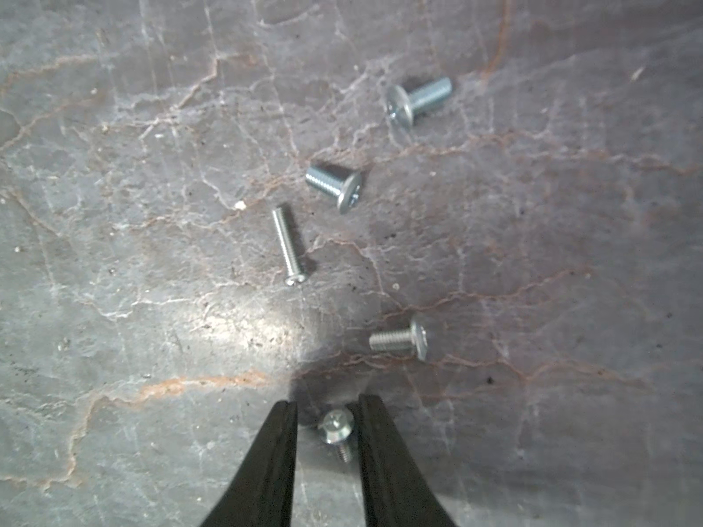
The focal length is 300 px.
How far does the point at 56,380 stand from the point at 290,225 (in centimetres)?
11.4

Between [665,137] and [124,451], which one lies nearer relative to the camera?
[665,137]

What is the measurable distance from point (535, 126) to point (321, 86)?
0.195ft

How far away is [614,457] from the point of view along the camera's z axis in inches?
3.78

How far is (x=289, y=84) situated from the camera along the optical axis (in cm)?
8.5

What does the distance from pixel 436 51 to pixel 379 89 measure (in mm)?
17

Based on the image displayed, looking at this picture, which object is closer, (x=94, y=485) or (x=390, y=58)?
(x=390, y=58)

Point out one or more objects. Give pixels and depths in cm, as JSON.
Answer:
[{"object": "grey desktop", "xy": [94, 227], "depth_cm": 9.7}]

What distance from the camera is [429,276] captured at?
0.298ft

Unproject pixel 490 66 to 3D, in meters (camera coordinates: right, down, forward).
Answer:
(0.037, -0.049, 0.080)

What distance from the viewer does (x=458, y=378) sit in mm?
96

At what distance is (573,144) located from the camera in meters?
0.08

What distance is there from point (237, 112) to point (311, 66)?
0.03m

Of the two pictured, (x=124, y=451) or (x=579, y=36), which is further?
(x=124, y=451)

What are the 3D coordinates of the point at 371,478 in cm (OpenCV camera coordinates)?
(0.5, 5.1, 7.8)

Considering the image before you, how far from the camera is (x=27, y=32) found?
0.09m

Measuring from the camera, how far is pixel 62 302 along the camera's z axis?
0.10m

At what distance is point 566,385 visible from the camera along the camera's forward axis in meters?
0.09
